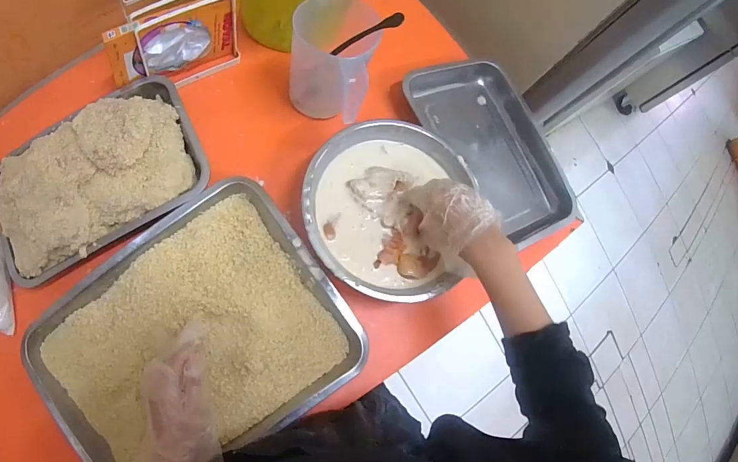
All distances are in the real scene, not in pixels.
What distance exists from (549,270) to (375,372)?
1335 millimetres

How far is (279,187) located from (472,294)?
1.033 ft

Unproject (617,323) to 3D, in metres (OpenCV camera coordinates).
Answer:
(1.203, 0.394, 1.674)

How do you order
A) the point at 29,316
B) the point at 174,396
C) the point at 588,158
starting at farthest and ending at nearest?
1. the point at 588,158
2. the point at 29,316
3. the point at 174,396

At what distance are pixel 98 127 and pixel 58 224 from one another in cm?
12.6

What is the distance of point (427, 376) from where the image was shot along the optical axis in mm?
1395

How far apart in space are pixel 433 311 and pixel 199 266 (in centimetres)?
31.6

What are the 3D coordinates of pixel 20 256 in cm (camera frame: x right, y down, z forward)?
(-42.4, 1.3, 36.9)

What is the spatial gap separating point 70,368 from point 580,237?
1.866 metres

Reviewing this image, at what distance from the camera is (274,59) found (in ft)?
1.916

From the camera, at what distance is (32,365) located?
357mm

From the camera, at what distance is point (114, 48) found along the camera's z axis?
0.414 metres

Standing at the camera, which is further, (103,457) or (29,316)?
(29,316)

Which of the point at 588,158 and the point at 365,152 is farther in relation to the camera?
the point at 588,158

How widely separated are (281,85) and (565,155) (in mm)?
1608

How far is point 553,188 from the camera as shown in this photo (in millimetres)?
637

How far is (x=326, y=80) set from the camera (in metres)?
0.523

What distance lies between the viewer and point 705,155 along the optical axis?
2.421m

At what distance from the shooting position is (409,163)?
55.7 centimetres

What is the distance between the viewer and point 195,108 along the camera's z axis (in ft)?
1.834

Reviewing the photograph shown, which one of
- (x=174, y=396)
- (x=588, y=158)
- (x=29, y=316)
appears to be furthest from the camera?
(x=588, y=158)

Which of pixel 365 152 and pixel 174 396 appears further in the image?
pixel 365 152

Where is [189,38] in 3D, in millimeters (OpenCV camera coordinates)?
(-244, -282, 499)
